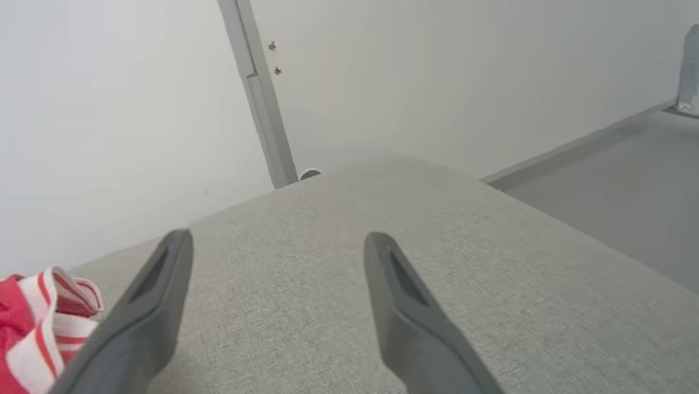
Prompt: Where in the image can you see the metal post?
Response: column 238, row 29

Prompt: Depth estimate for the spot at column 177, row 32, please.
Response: approximately 51.1 centimetres

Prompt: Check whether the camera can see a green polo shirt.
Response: no

